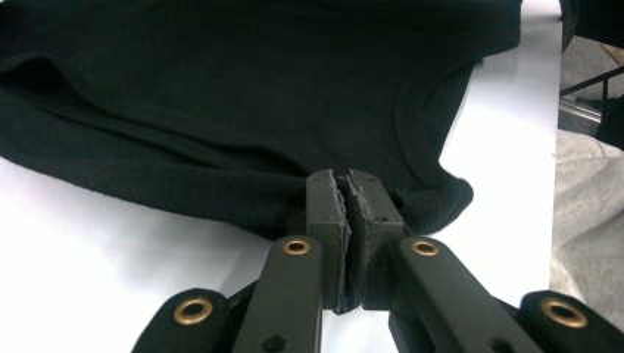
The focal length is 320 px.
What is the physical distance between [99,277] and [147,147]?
0.068 meters

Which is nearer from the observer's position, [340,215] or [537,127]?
[340,215]

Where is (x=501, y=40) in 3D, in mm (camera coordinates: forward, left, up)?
(215, -128, 92)

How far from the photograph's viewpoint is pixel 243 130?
17.4 centimetres

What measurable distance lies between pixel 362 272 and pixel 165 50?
0.202 meters

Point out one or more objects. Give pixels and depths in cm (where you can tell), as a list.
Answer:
- black cloth [221,88]: 19.4 cm
- grey trouser leg [589,221]

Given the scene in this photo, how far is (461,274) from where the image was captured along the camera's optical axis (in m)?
0.063

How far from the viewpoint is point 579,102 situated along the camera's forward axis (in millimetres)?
1243

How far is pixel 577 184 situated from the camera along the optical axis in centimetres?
27.6

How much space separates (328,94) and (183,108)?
3.39 inches

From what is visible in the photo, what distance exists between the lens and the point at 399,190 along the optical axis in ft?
0.514

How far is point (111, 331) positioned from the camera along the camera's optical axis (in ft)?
0.410

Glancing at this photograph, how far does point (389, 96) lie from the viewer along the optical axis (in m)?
0.197

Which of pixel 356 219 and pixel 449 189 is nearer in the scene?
pixel 356 219

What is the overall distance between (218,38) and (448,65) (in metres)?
0.157

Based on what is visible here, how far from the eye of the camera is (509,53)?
243 millimetres

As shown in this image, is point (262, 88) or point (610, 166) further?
point (610, 166)

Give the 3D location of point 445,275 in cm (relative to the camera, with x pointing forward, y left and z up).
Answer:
(6.3, -2.6, -2.0)
